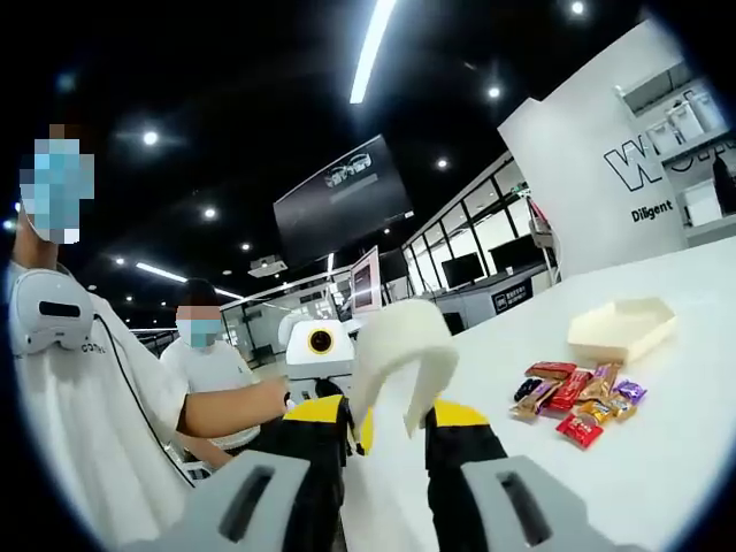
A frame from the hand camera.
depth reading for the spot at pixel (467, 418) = 0.3 feet
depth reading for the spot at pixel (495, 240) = 12.5 feet
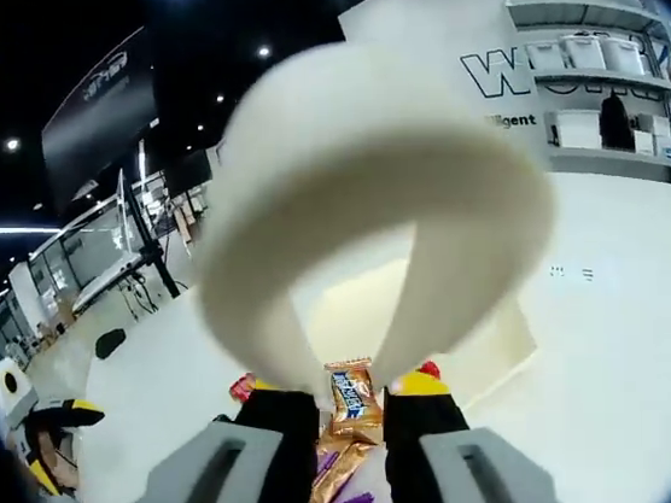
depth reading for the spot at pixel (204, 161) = 7.3 feet
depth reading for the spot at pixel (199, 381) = 0.8 feet
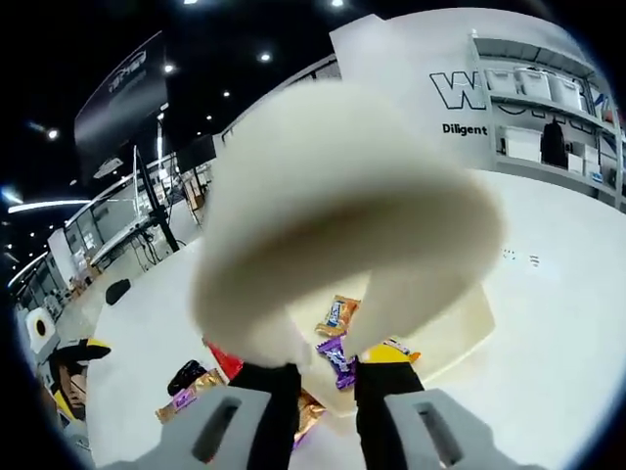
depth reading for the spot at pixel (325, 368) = 0.4 feet
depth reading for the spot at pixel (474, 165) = 5.5 feet
